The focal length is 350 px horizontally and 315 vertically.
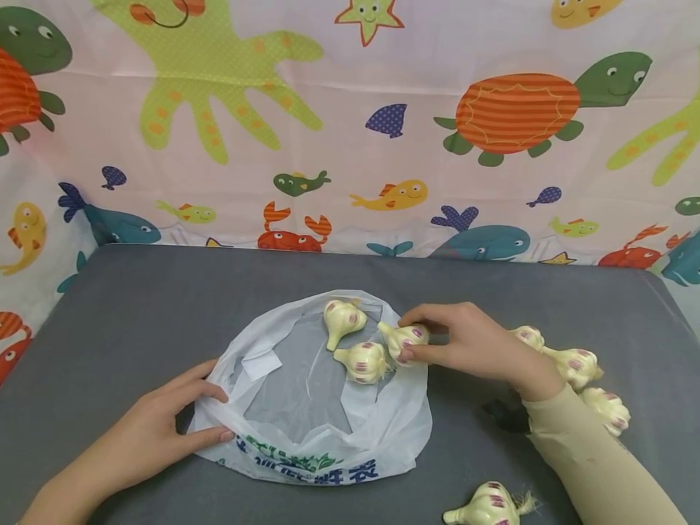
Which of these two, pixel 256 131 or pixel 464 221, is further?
pixel 464 221

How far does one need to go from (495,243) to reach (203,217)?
19.43 inches

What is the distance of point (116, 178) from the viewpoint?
0.529 m

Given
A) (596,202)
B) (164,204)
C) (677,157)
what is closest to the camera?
(677,157)

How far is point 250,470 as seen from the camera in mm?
411

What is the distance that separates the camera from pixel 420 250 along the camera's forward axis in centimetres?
62.3

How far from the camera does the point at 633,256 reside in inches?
23.93

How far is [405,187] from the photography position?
0.512 metres

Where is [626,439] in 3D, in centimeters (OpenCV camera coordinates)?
(36.2, 25.8, 43.7)

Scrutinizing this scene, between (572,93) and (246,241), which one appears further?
(246,241)

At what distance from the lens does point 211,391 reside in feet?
1.447

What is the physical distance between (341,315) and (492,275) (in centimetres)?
29.7

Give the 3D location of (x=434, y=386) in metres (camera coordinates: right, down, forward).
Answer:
(0.118, 0.192, 0.483)

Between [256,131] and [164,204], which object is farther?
[164,204]

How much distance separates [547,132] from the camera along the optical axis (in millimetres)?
431

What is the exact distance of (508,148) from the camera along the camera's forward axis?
446 millimetres

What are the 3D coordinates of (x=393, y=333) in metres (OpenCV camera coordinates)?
(0.057, 0.103, 0.456)

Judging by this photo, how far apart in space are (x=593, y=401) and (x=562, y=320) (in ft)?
0.533

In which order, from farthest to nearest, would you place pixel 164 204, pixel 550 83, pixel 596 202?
pixel 164 204
pixel 596 202
pixel 550 83

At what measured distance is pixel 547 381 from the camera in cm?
34.0

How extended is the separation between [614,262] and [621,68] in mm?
405

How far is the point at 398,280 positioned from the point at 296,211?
0.689 feet

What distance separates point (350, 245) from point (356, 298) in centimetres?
12.5
